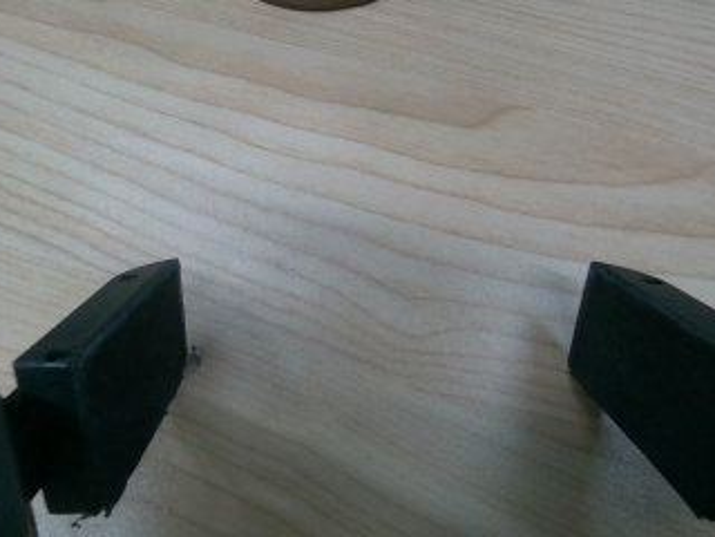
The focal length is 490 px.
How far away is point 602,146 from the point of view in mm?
131

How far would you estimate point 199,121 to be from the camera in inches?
5.12

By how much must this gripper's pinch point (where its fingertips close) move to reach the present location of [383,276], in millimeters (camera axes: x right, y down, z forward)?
(3, -5, -2)

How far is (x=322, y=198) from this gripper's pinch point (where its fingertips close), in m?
0.027

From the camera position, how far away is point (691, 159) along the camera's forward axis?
131mm

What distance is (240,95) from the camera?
0.135 meters

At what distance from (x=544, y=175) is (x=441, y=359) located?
0.187 feet

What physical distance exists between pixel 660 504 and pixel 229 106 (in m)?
0.134

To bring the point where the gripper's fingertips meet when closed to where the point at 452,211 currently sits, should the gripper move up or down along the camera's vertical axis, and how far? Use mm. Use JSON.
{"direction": "up", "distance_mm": 20}

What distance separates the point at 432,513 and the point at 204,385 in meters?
0.050

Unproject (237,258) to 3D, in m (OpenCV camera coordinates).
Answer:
(-0.028, -0.002, 0.111)

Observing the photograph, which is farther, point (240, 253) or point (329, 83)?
point (329, 83)

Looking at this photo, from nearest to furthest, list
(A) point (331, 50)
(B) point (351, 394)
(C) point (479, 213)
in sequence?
(B) point (351, 394)
(C) point (479, 213)
(A) point (331, 50)

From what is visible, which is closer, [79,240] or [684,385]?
[684,385]

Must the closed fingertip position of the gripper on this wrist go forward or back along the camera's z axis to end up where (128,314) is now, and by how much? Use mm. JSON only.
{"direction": "back", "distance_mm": 43}

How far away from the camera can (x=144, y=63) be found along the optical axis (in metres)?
0.140

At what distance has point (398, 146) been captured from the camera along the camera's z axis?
0.422 feet

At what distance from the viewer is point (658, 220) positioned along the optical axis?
0.122 metres

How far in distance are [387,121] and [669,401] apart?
9.2cm

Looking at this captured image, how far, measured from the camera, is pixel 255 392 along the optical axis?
9.8 cm

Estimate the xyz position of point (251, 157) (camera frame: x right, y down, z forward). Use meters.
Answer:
(-0.028, -0.029, 0.125)

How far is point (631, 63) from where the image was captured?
0.147m

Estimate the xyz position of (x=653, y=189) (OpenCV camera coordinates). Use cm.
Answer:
(7.4, -2.0, 12.6)

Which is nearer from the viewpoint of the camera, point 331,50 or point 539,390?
point 539,390

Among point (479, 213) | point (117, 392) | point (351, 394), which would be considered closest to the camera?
point (117, 392)

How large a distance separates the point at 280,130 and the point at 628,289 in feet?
0.298

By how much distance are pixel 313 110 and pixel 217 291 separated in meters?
0.058
